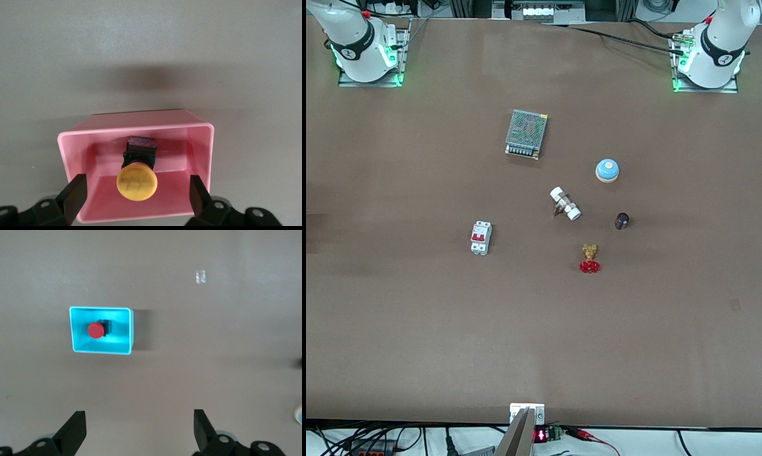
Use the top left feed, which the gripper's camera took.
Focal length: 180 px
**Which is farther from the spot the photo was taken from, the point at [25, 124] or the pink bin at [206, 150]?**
Farther: the point at [25, 124]

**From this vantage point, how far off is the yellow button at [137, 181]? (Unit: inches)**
That's 6.6 in.

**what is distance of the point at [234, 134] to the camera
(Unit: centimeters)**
Around 25.4 cm.

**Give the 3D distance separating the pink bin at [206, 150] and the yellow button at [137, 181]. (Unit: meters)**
Best guess: 0.075 m.

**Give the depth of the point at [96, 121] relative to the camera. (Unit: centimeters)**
It's 20.2 cm away.

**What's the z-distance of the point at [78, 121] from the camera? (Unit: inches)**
It's roughly 9.2 in from the lens.

